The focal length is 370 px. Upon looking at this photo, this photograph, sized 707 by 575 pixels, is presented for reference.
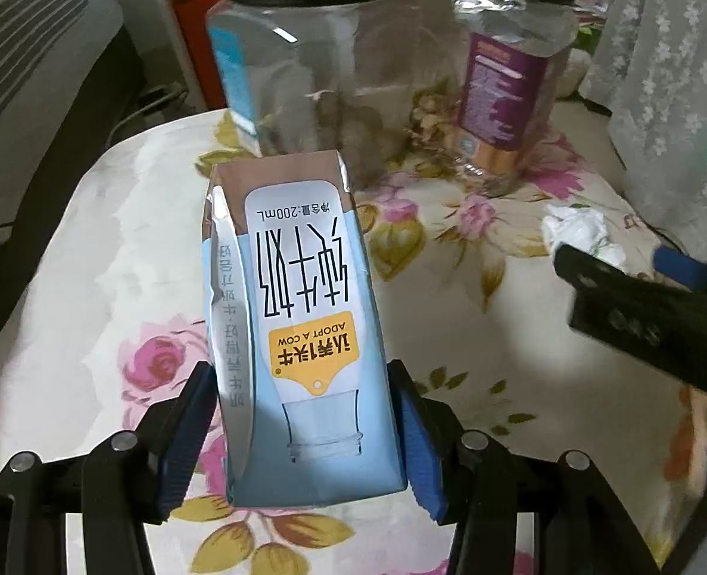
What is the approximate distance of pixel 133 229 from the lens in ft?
0.779

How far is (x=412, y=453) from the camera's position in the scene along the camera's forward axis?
90 mm

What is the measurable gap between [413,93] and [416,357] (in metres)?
0.178

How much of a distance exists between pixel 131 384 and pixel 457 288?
20.6 centimetres

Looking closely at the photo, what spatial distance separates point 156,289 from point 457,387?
19.4 centimetres

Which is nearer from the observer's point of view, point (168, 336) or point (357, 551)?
point (357, 551)

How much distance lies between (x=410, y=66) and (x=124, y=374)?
0.258 meters

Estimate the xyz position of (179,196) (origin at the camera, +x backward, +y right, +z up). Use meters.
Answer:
(-0.247, -0.129, 0.069)

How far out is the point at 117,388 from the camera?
0.605ft

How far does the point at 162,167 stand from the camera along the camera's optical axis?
26.3 cm

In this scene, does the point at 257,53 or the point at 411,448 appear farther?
the point at 257,53

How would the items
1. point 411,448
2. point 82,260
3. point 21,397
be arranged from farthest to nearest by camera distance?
point 82,260 > point 21,397 > point 411,448

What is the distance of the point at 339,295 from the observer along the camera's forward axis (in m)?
0.111

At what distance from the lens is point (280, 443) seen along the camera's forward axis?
96 mm

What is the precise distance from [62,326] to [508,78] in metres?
0.335

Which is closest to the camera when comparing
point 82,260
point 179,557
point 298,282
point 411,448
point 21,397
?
point 411,448

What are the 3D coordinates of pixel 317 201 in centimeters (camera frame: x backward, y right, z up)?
(-12.1, -1.2, 2.9)

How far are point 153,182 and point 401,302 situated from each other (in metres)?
0.216

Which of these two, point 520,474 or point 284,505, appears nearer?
point 520,474

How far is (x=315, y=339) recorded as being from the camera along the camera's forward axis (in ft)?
0.351

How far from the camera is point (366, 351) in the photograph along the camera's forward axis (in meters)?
0.106

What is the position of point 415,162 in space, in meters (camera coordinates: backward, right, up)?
(-0.264, 0.049, 0.094)

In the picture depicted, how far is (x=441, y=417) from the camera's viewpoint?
0.087 m
